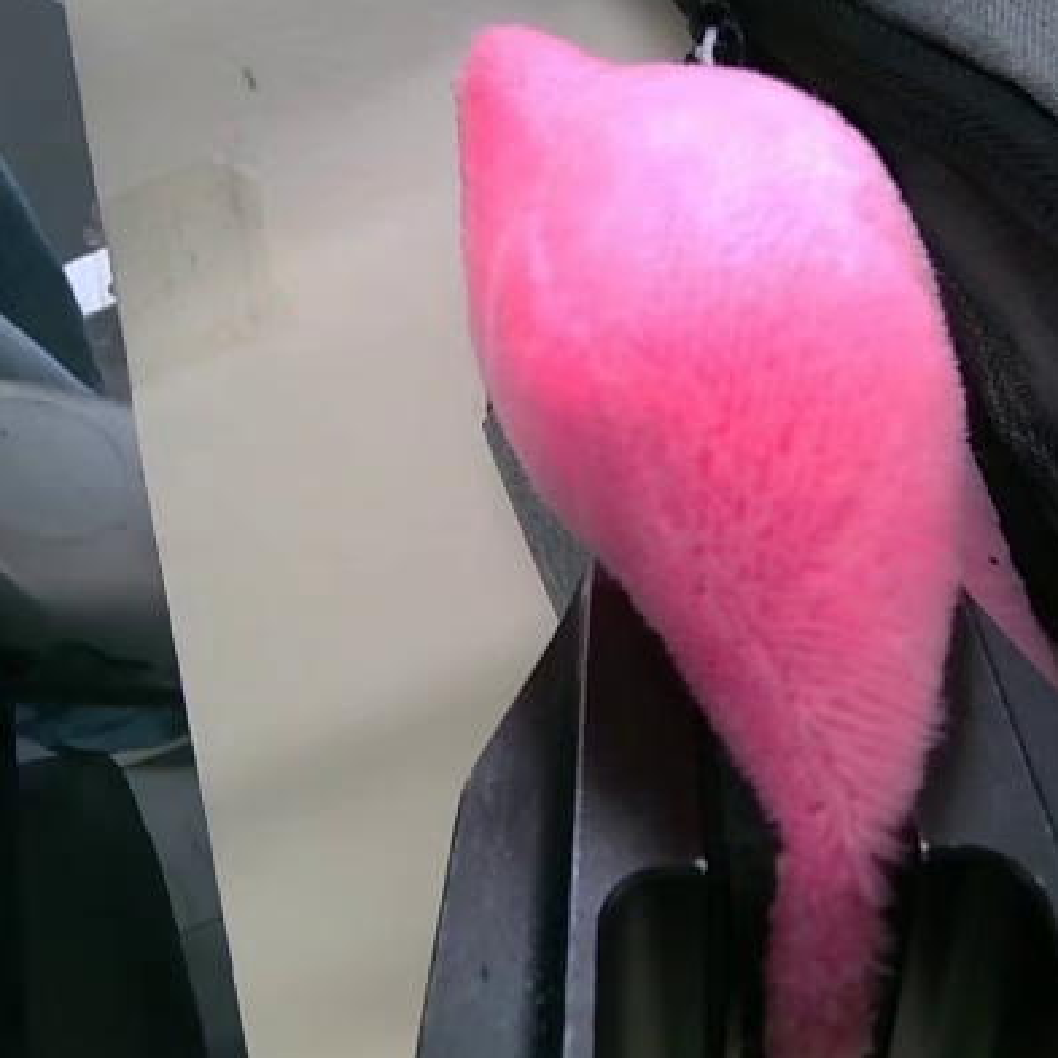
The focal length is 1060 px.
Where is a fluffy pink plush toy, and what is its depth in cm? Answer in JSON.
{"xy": [717, 356], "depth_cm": 6.0}
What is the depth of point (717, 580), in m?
0.06
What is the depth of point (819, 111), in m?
0.08
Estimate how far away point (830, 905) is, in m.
0.06
